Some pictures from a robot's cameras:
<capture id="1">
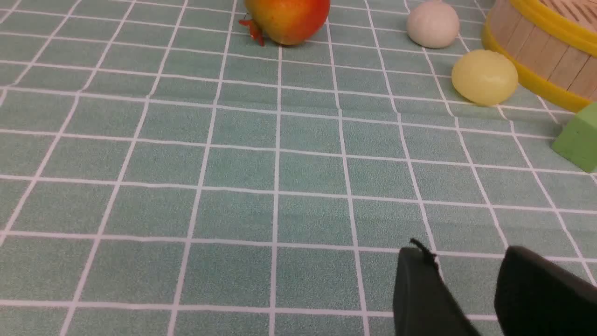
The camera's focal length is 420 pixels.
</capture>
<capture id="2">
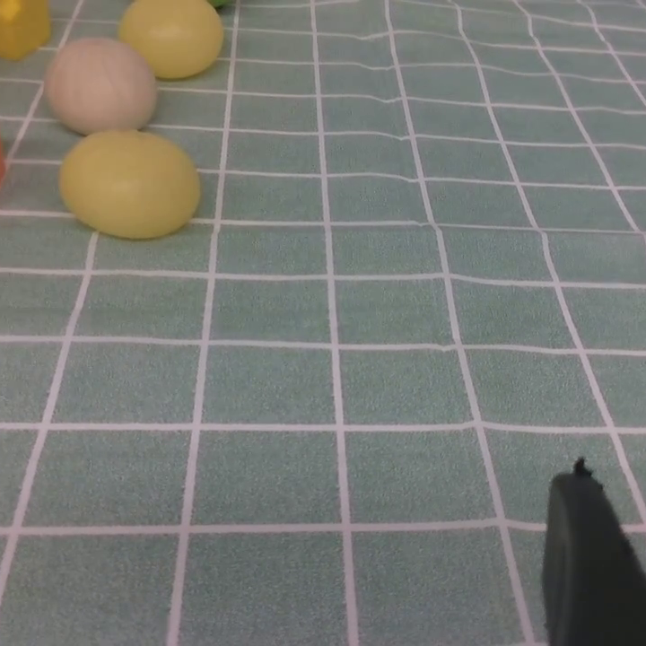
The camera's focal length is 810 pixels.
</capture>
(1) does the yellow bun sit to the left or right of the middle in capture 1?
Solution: right
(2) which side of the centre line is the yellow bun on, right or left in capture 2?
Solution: left
